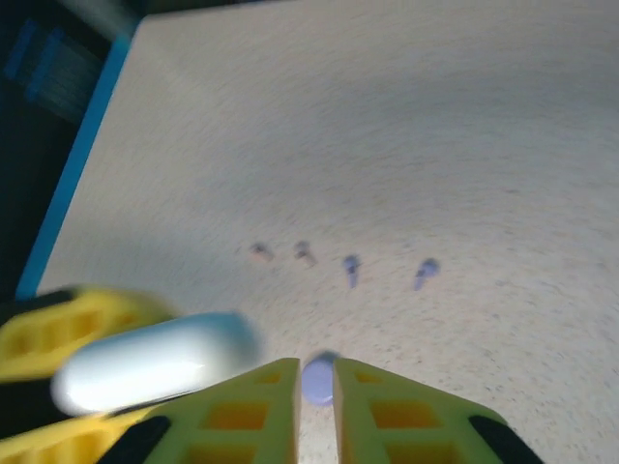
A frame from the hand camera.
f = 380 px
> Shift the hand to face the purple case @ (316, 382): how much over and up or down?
right: 4mm, down: 244mm
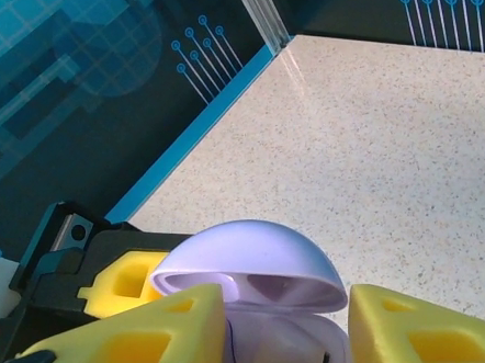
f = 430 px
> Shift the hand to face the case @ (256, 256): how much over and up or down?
left: 6mm, up: 9mm
